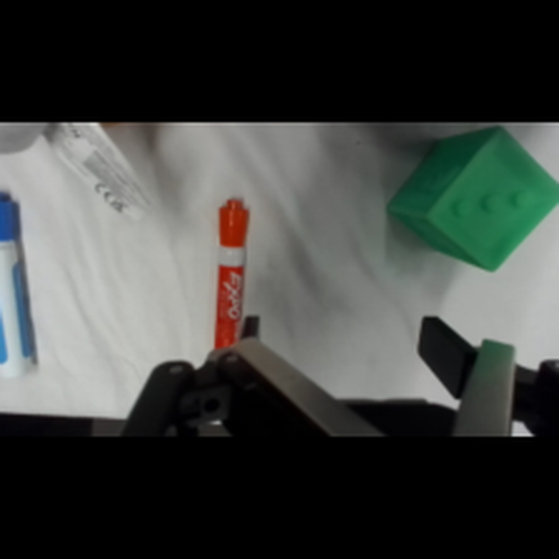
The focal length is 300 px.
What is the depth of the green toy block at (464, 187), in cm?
17.0
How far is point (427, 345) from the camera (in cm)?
14.0
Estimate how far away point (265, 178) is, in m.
0.194
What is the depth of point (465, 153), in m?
0.159
